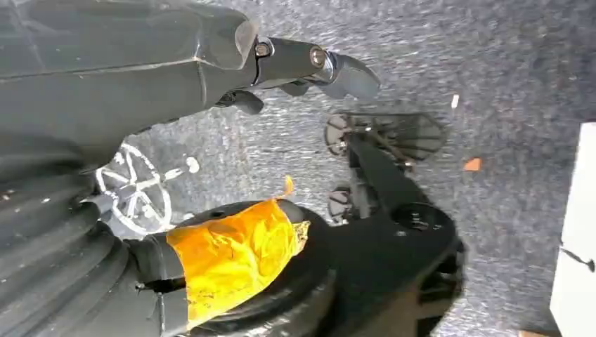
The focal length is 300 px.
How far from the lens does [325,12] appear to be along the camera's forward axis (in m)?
0.56

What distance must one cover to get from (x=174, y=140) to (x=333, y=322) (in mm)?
788

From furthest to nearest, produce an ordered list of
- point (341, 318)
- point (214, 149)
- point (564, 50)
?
point (214, 149) > point (564, 50) > point (341, 318)

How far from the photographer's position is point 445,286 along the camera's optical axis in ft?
0.73

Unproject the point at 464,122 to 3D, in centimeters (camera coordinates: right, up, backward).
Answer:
(29.1, 8.6, -54.0)

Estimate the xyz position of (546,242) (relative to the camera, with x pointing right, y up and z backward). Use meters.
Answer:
(0.464, -0.138, -0.566)

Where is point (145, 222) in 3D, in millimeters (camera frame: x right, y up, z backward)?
(-435, -146, -824)

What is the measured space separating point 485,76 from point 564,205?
27.3 centimetres

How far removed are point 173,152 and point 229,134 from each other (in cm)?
21.5

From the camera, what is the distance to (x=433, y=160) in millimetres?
588

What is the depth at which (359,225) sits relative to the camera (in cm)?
24.7

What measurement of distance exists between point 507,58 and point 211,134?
64.2cm

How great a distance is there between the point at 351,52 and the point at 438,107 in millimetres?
192

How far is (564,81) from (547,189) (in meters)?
0.19

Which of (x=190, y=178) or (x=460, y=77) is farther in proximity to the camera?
(x=190, y=178)

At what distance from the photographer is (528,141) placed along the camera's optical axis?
1.676ft

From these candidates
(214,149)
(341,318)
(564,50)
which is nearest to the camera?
(341,318)

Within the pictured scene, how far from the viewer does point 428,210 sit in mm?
261

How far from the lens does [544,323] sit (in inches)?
24.99

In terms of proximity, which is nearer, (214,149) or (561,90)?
(561,90)

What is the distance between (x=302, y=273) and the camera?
0.14m

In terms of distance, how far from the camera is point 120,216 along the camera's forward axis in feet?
2.62
